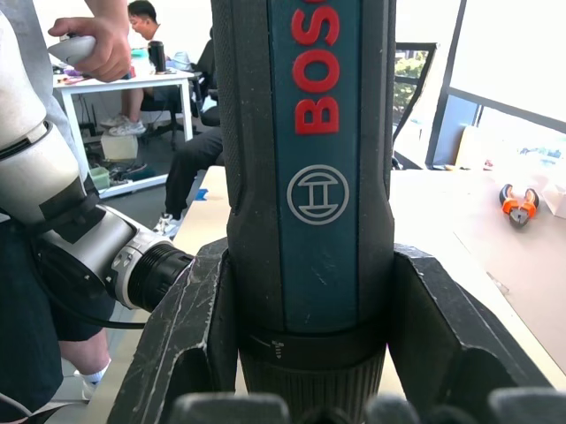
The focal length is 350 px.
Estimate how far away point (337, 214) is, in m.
0.068
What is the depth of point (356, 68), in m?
0.062
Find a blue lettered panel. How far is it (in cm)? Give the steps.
Position in the image: (305, 177)
Edges: (277, 166), (357, 166)
Size in pixels = 357 − 277 = 80 px
Real size ≈ 1.5 cm
Depth = focal length × real size / size in pixels = 350 × 1.5 / 80 = 6.6 cm
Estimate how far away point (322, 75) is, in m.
0.062
